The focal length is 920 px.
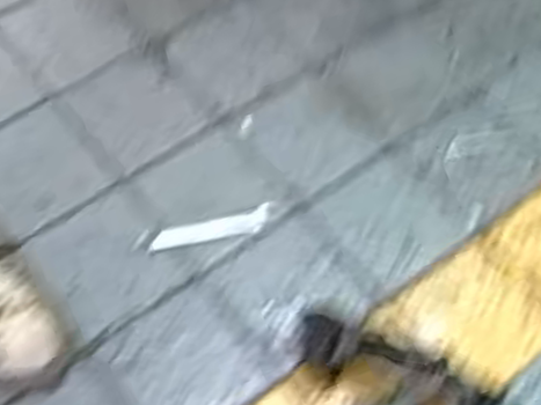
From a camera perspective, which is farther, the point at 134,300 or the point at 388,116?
the point at 388,116

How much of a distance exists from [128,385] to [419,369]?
31.4cm

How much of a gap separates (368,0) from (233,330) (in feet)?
1.871

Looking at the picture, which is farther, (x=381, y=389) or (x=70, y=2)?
(x=70, y=2)

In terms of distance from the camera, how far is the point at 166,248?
3.534ft

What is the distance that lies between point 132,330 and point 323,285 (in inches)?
8.91

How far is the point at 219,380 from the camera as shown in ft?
3.314

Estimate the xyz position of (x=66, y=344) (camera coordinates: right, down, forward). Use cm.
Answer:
(-22.3, 15.4, 99.9)

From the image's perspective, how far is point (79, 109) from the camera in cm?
116.5

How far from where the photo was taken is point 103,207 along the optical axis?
1.094m

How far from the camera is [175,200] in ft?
3.603

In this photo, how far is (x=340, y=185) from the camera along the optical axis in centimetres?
117.3

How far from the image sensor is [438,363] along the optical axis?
98.2 cm

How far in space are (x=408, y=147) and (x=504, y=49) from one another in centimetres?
20.6

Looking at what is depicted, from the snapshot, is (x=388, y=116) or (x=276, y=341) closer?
(x=276, y=341)

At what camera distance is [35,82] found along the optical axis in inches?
46.63

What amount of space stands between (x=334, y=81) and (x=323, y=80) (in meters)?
0.016

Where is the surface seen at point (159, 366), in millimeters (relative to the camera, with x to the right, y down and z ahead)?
(-124, 181, 1017)

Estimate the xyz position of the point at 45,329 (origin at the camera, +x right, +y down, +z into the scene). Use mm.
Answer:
(-237, 133, 962)

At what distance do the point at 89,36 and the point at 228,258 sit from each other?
1.250 ft

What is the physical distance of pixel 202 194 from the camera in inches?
43.63
